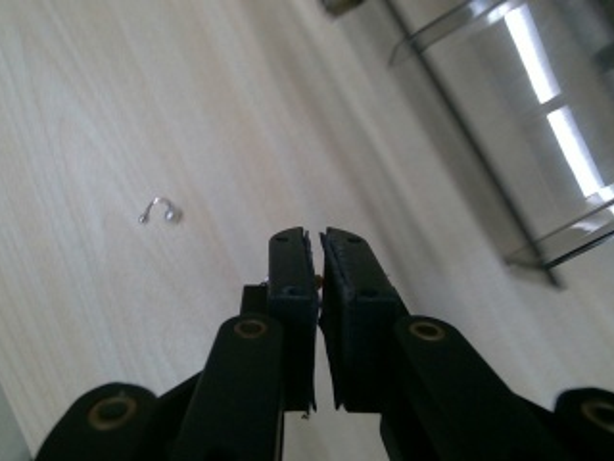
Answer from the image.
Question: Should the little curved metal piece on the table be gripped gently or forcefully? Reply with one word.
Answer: Gently

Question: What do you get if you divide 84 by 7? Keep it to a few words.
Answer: It's twelve

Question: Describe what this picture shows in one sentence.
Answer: A black two-fingered gripper points down at a pale wood-grain surface with a small curved silver piece on the left and a clear, dark-edged object at the upper right.

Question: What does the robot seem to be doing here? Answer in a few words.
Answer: Possibly picking up small items

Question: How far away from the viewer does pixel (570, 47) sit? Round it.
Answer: 17 cm

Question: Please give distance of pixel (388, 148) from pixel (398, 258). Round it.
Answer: 4 cm

